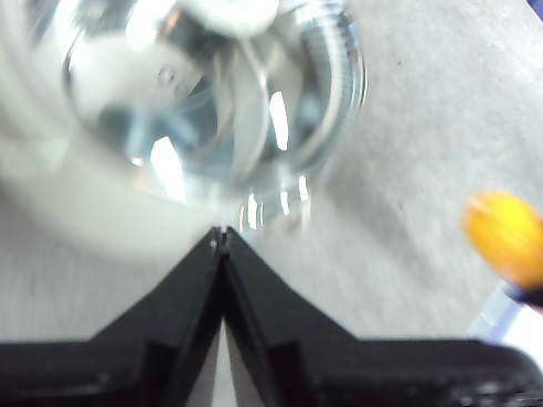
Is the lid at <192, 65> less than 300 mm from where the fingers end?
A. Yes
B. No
A
